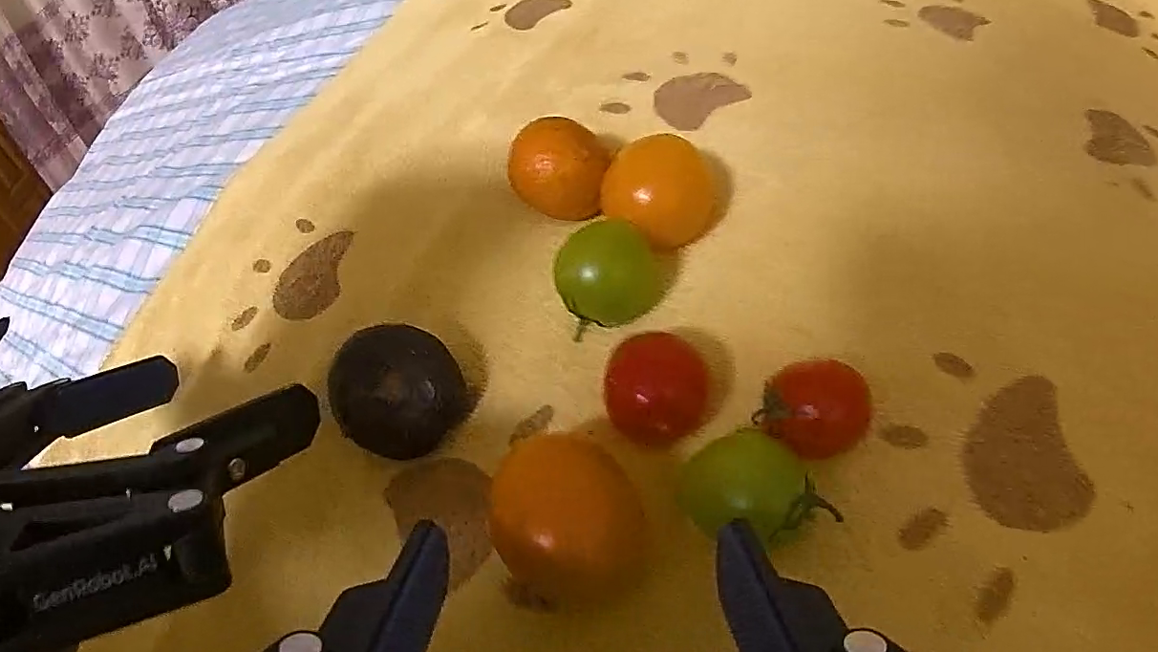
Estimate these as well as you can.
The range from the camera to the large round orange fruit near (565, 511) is 11.9 centimetres.
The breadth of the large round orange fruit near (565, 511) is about 3.5 centimetres.
